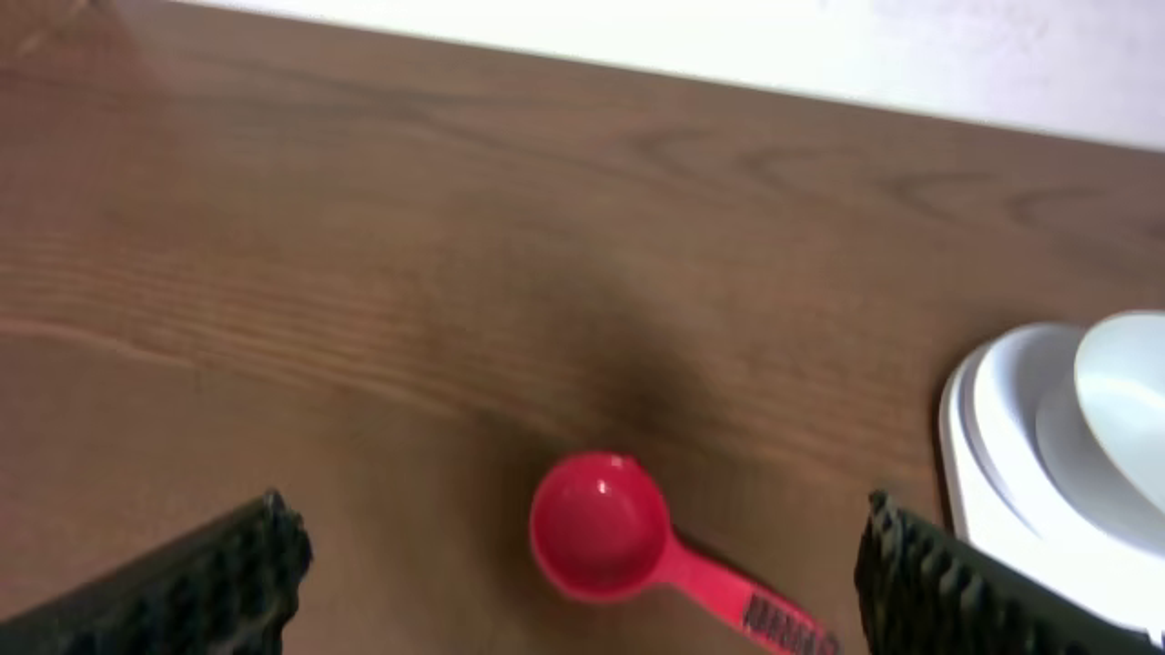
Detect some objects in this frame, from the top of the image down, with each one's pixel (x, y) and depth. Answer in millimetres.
white cup: [1100, 430], 298 mm
white saucer: [1005, 503], 290 mm
red measuring spoon: [601, 530], 291 mm

